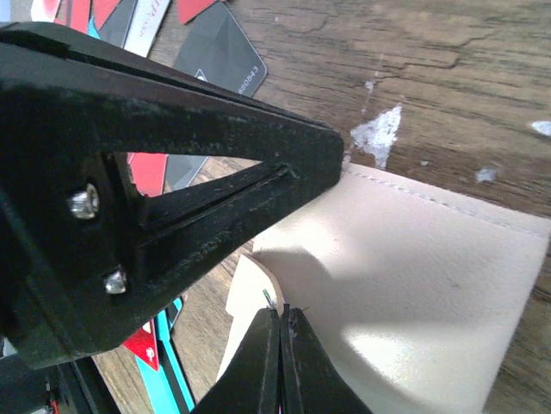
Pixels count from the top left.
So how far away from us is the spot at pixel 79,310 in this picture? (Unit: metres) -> 0.069 m
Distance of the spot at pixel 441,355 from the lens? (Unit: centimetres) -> 8.3 cm
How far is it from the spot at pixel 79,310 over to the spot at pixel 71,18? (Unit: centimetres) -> 28.0 cm
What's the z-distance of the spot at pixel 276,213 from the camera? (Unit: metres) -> 0.091 m
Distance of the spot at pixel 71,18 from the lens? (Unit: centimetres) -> 25.9 cm
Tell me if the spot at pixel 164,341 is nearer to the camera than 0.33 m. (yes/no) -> yes
